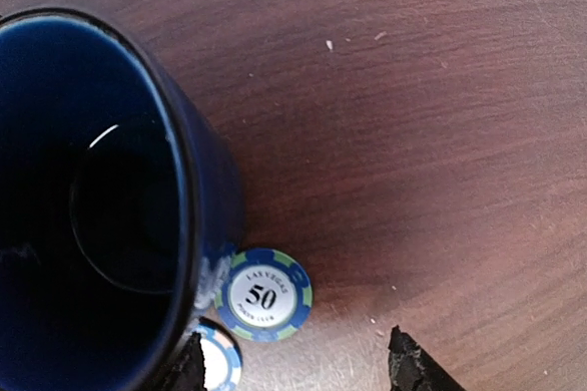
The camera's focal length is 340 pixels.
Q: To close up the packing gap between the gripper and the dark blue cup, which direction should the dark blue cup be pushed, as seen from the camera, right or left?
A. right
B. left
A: A
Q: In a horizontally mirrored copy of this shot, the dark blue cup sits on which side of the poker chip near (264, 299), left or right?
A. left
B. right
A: B
